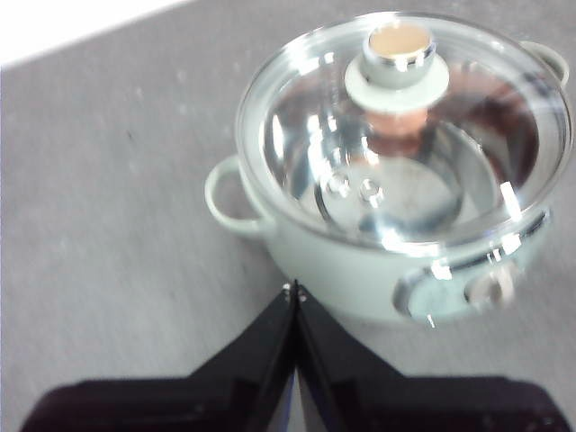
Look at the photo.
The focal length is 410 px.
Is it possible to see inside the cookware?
Yes, through the clear lid.

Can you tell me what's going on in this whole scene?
A pale, rounded cooking pot with side handles sits on a dull gray surface, covered by a see-through lid with a knob on top. Its shiny metal interior catches the light. The dark jaws of a gripper come in from the bottom edge of the view.

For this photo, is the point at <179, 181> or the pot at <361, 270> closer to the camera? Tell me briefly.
It's the pot at <361, 270>.

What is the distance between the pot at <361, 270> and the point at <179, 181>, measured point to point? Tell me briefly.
The distance is about 29.7 cm.

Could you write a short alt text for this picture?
A robot gripper reaches toward a pale green pot with a clear lid on a gray surface.

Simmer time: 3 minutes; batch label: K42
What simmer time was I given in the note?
3 minutes

